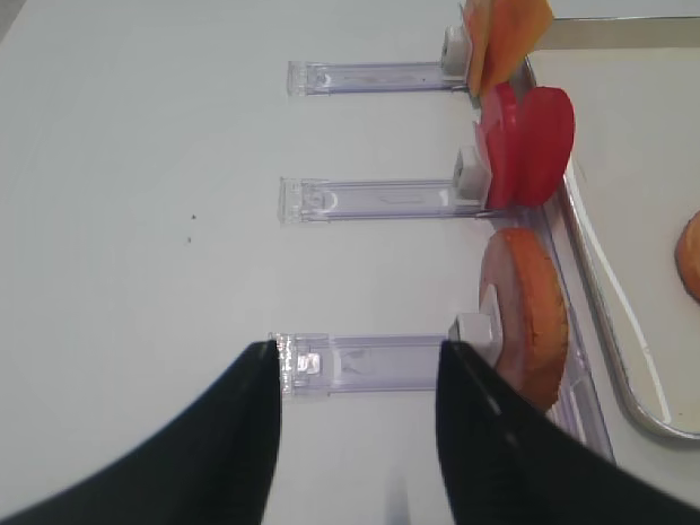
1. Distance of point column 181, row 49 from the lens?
52.1 cm.
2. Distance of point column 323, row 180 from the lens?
42.4 cm.
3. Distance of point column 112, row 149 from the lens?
45.5 cm.
